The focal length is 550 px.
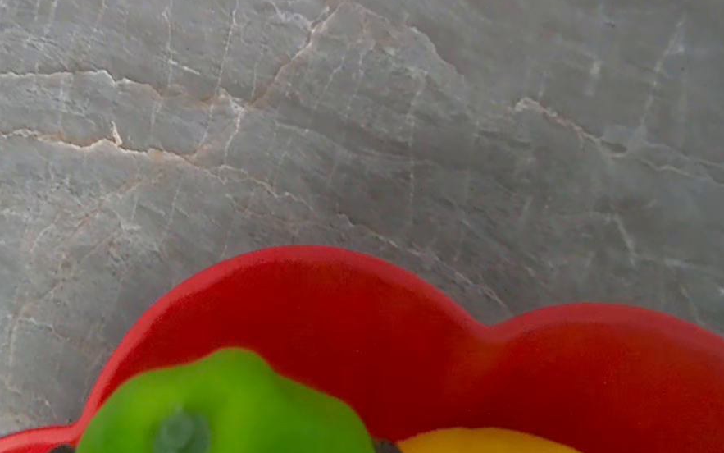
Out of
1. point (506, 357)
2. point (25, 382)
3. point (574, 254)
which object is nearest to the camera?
point (506, 357)

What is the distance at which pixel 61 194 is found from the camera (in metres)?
0.158

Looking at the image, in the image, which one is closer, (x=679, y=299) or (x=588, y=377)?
(x=588, y=377)

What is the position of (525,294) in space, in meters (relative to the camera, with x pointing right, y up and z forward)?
(0.045, -0.017, 0.185)

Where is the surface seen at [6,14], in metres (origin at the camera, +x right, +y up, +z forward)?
(-0.119, 0.067, 0.158)

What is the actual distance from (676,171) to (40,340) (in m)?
0.200

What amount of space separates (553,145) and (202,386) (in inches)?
5.79

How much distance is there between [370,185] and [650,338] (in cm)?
7.7

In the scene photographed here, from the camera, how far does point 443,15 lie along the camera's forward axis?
18.8cm

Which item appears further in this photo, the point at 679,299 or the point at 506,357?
the point at 679,299

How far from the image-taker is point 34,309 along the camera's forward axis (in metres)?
0.153

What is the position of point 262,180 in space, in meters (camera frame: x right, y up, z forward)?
(-0.032, 0.013, 0.171)

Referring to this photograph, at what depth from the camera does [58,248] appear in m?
0.156

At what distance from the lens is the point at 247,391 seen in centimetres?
7.6

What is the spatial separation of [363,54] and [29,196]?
0.382ft

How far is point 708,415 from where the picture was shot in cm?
13.8

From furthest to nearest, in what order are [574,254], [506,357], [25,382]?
1. [574,254]
2. [25,382]
3. [506,357]

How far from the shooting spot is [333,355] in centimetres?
12.9

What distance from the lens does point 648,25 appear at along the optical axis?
7.92 inches

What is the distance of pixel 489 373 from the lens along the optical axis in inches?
5.21

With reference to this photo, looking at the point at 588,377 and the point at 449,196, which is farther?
the point at 449,196

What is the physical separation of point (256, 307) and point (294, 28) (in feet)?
0.314

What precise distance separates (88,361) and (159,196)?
0.167 feet
